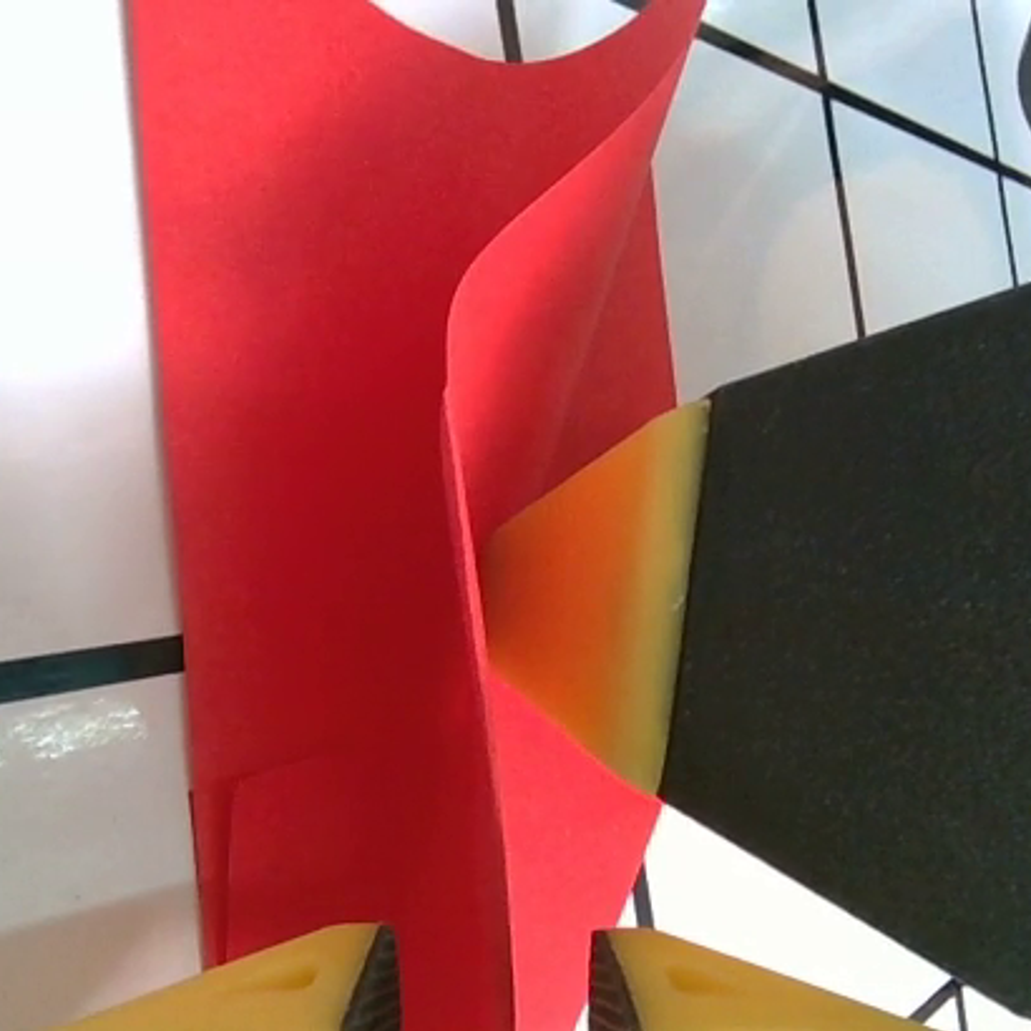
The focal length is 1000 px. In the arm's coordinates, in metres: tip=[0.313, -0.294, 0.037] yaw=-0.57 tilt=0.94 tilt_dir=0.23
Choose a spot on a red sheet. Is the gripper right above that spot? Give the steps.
Red sheet: at (411, 290)
Spot straight below the gripper: (323, 934)
Error right in the picture ≈ 0.009 m
Error up in the picture ≈ 0.082 m
Picture right, in the arm's axes = (cos(yaw), sin(yaw)) = (cos(-0.57), sin(-0.57)) = (0.842, -0.540)
Picture up, in the arm's axes = (-sin(yaw), cos(yaw)) = (0.540, 0.842)
Move = error right * picture right + error up * picture up = 0.009 * (0.842, -0.540) + 0.082 * (0.540, 0.842) = (0.052, 0.064) m
Target = tip + move = (0.313, -0.294) + (0.052, 0.064) = (0.365, -0.230) m
Distance to move = sqrt(0.052^2 + 0.064^2) = 0.082 m
Lined up (within 0.02 m)? 0.082 >= 0.02, so no
